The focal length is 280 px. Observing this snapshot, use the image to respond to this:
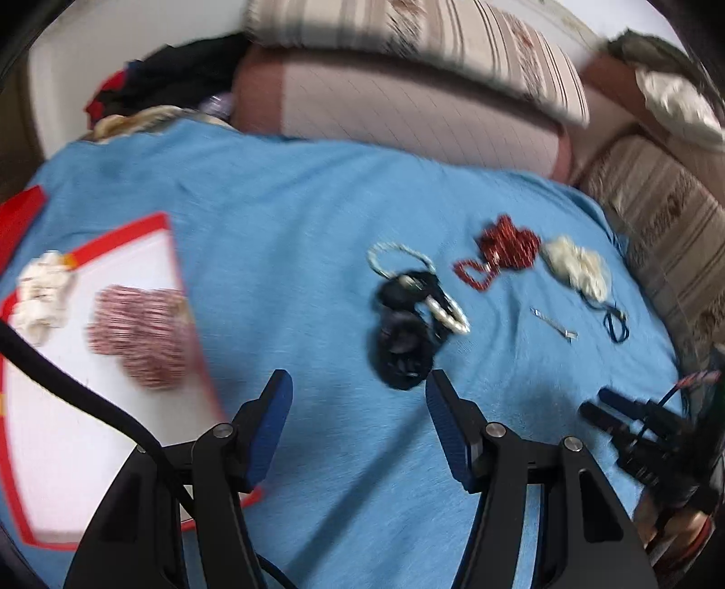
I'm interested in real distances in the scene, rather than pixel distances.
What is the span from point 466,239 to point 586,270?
199 millimetres

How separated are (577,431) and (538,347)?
10.5 cm

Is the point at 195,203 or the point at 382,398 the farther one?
the point at 195,203

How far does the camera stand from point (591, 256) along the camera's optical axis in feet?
1.034

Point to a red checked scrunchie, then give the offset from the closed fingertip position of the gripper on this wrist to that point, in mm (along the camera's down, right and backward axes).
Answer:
[140,335], offset (-15, -145, -11)

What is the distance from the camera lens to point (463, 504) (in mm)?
156

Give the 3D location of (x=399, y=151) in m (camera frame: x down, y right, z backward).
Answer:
(-0.283, 0.072, -0.455)

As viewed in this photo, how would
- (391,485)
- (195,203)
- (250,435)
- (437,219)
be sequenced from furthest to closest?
(437,219) → (195,203) → (391,485) → (250,435)

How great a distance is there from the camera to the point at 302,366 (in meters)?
0.197

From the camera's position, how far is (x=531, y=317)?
0.880 ft

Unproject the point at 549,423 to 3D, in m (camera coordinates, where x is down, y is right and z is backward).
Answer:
(0.114, 0.181, -0.204)

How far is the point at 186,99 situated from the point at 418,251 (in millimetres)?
534

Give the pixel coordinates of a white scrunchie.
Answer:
(41, 294)

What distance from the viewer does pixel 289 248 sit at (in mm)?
254

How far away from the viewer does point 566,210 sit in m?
0.470

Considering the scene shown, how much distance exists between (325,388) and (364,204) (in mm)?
222

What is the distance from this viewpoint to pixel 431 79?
37.1 centimetres

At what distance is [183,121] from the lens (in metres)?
0.323

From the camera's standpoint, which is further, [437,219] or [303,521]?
[437,219]

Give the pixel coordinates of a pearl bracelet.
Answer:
(446, 315)
